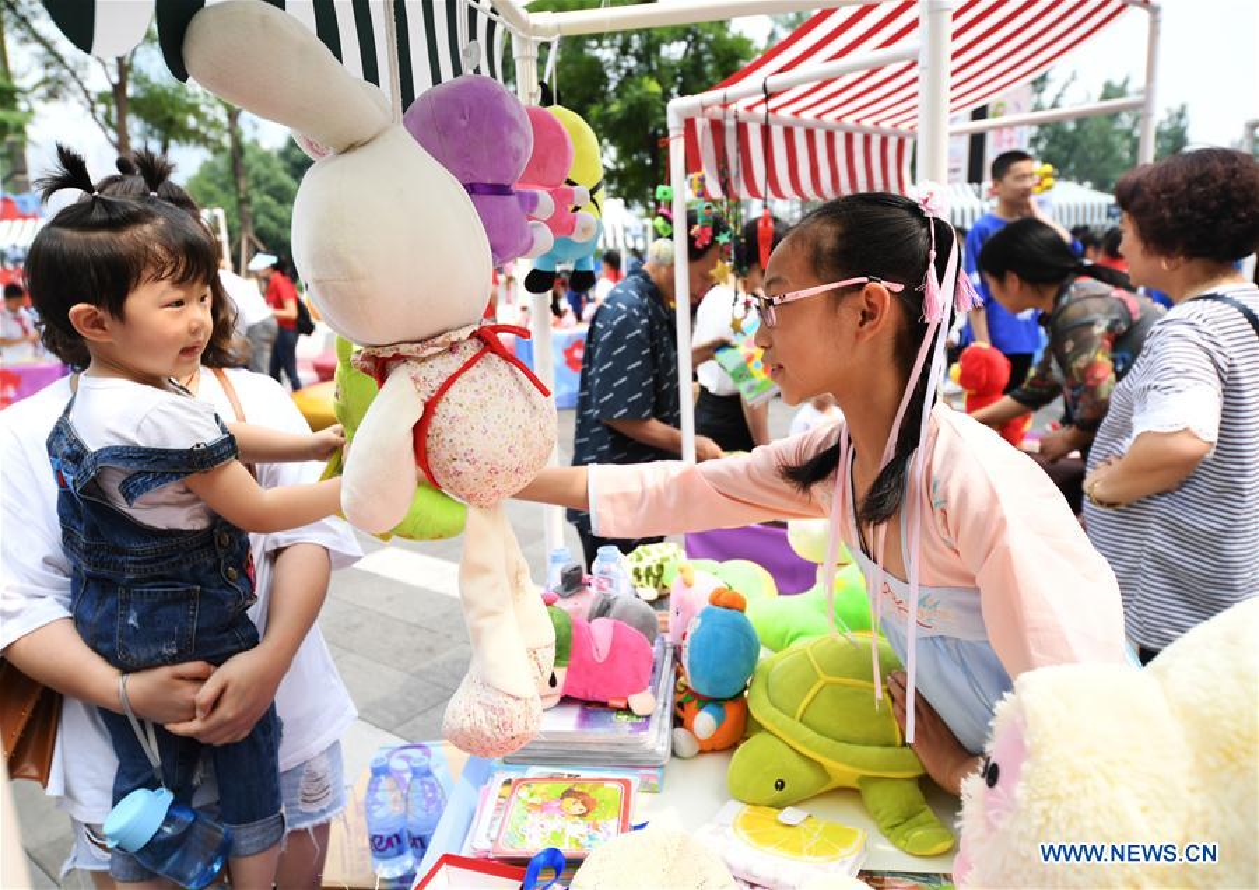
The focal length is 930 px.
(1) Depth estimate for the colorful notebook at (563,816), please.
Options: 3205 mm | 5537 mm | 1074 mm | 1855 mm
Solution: 1074 mm
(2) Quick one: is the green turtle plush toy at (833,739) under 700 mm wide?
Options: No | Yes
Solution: Yes
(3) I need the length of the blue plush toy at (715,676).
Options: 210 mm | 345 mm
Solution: 210 mm
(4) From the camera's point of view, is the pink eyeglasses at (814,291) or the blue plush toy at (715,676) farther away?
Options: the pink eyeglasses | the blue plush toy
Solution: the blue plush toy
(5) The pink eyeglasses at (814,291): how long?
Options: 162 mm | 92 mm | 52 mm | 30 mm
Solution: 162 mm
